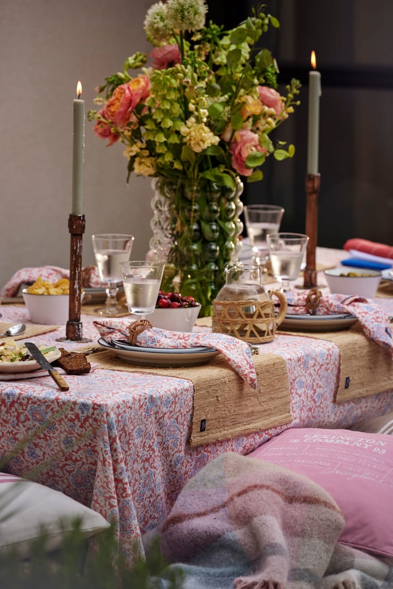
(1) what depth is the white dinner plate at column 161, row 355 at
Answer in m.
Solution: 2.43 m.
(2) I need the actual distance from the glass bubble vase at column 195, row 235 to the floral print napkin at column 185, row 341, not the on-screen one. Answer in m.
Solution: 0.58 m.
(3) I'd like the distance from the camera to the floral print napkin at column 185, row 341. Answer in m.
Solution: 2.46 m.
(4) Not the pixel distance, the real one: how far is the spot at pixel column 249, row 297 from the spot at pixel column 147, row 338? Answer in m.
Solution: 0.29 m.
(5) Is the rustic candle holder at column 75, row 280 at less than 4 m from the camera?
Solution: Yep.
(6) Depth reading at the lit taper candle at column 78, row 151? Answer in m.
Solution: 2.65 m.
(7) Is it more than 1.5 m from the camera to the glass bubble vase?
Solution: Yep.
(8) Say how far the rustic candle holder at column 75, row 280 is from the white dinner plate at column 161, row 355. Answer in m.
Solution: 0.36 m.
